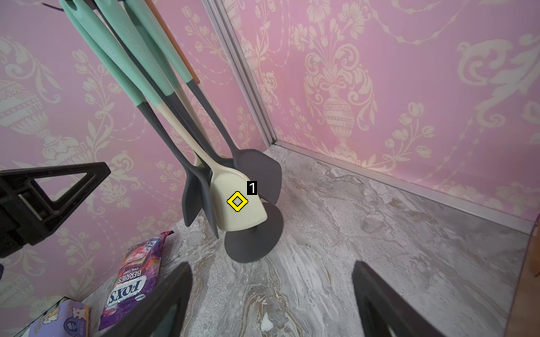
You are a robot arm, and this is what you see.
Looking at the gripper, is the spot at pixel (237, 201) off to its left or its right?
Hmm, left.

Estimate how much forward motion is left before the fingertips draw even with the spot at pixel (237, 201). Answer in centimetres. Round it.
17 cm more.

